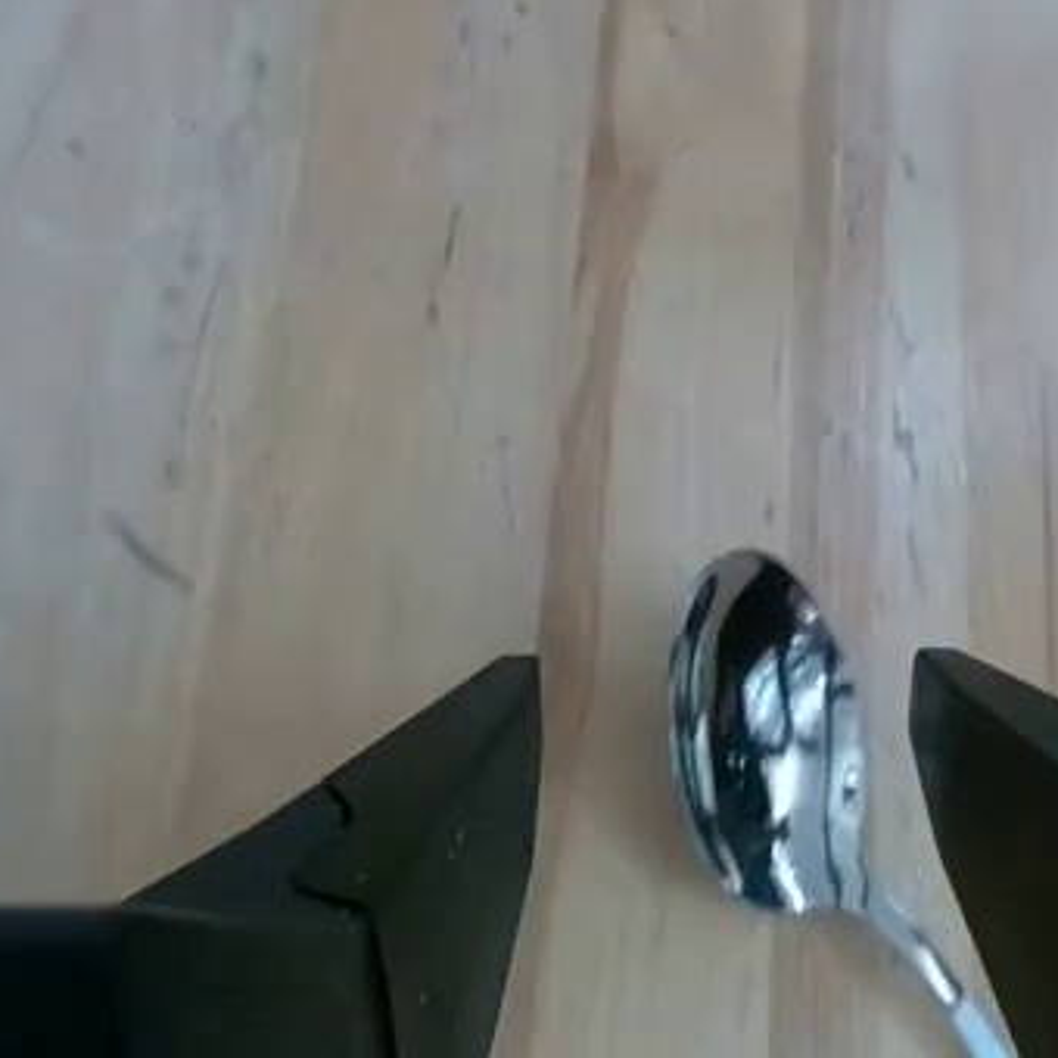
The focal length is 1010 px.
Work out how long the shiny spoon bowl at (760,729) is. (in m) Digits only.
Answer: 0.057
